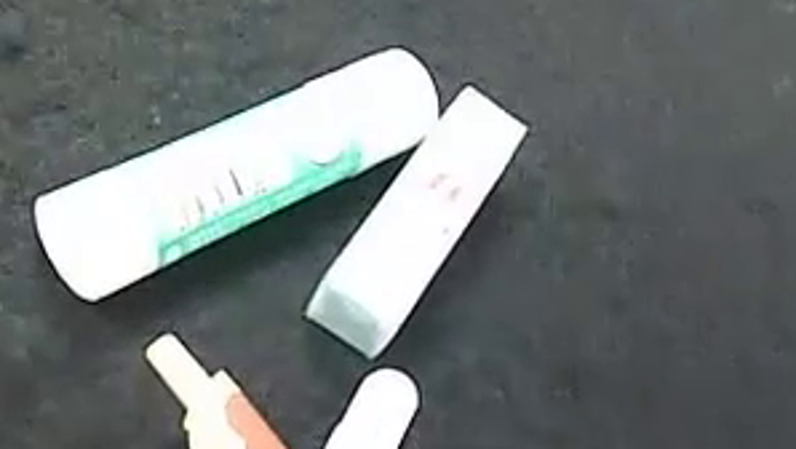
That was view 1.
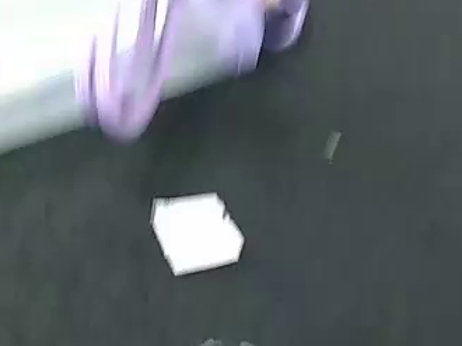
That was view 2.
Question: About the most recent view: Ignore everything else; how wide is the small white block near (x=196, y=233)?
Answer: About 0.027 metres.

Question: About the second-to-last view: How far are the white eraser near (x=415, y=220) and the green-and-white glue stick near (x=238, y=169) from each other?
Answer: About 0.034 metres.

